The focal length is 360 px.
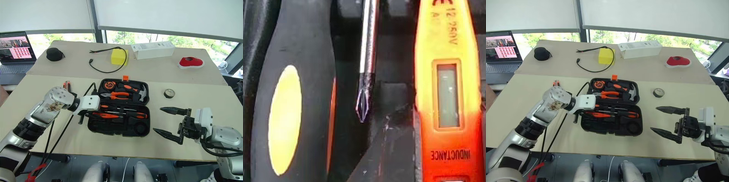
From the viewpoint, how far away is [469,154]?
3.34 inches

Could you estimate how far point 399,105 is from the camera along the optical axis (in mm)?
108

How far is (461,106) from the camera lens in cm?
8.8

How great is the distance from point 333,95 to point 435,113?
0.037 meters

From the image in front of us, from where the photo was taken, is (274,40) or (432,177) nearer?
(432,177)

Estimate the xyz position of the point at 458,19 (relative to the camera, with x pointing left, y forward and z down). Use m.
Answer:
(-0.025, 0.093, -0.019)

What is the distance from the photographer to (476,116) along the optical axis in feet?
0.284

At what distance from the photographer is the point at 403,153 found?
73mm

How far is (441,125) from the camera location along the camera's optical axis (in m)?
0.088

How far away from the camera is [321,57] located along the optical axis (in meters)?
0.110

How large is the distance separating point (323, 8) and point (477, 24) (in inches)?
1.92

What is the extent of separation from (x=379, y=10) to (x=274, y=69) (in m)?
0.036

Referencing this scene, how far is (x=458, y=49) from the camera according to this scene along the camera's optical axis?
9.2 cm

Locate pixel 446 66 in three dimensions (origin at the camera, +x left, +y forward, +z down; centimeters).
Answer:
(-2.1, 9.2, -0.6)

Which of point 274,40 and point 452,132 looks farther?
point 274,40

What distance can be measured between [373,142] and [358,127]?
3.6cm

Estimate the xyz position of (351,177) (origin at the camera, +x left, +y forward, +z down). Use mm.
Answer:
(2, 69, 16)

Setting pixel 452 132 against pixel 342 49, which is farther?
pixel 342 49

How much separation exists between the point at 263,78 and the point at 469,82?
60 millimetres

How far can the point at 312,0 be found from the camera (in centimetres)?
11.6
